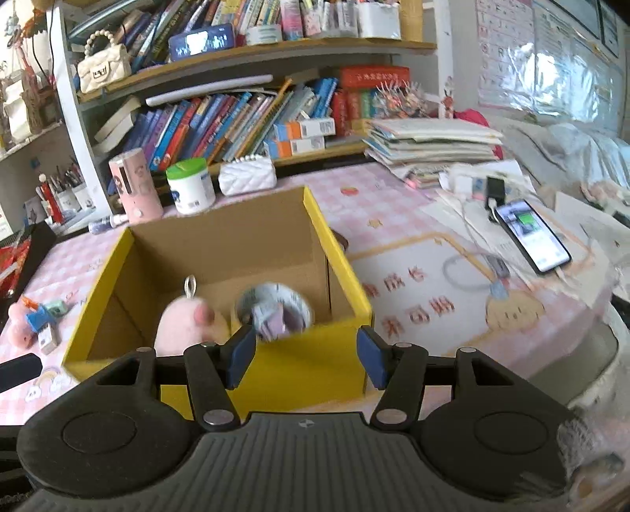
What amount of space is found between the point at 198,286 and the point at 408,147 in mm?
471

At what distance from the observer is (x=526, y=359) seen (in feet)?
0.816

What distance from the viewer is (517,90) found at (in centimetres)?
99.5

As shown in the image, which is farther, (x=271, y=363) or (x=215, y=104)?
(x=215, y=104)

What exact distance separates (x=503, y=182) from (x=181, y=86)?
2.504 ft

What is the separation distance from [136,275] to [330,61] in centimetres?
77.9

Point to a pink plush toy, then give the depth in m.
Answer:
(189, 322), 0.253 m

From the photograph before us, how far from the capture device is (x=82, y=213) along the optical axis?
0.707 meters

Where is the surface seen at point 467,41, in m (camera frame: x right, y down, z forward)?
(0.681, -0.911, 0.815)

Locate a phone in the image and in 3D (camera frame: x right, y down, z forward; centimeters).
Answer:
[531,236], at (36.8, -4.1, 37.0)

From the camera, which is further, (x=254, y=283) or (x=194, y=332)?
(x=254, y=283)

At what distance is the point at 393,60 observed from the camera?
815 mm

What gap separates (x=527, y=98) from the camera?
1.032m

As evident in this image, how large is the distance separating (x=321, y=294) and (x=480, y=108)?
124.0 centimetres

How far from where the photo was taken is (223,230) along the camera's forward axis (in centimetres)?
36.1

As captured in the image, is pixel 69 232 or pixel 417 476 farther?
pixel 69 232

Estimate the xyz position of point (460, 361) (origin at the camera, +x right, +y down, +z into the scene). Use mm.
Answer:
(48, 31, 78)

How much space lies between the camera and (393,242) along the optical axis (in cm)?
44.4

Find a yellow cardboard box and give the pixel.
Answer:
(315,366)

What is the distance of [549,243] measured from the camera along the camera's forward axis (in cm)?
34.6
